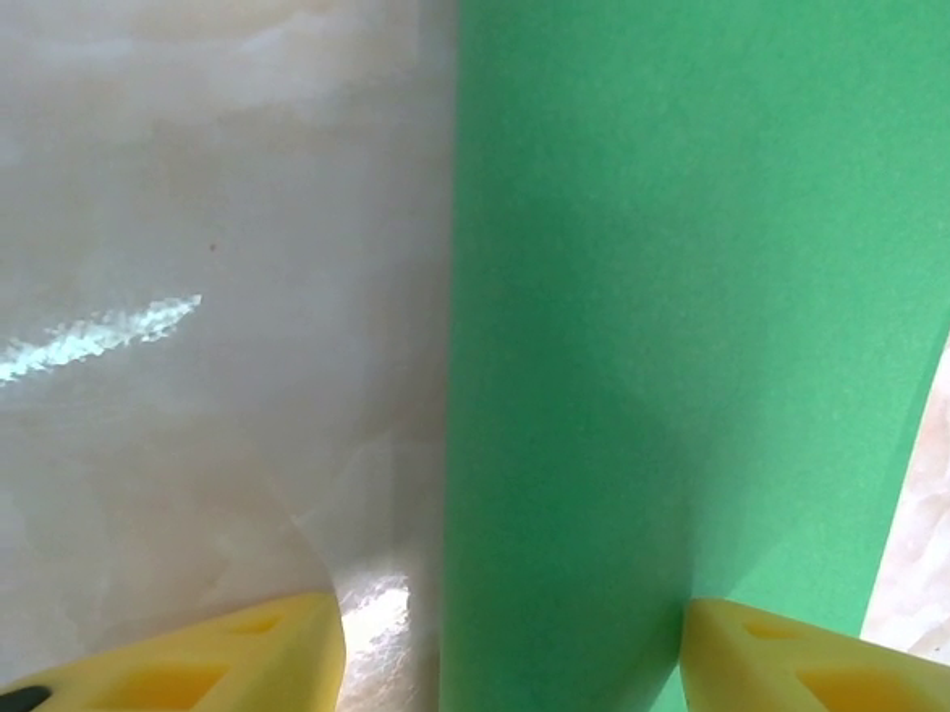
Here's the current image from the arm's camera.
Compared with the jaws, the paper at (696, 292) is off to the right.
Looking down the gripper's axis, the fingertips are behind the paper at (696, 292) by 0.02 meters.
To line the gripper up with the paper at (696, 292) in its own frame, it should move 0.03 meters to the right and 0.05 meters up.
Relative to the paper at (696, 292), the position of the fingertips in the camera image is lower.
